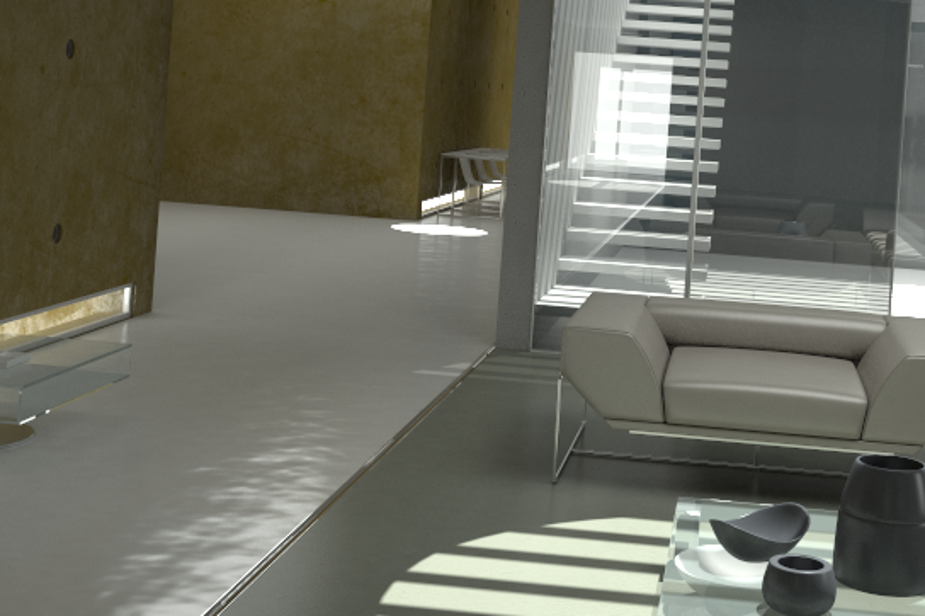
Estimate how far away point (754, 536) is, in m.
3.952
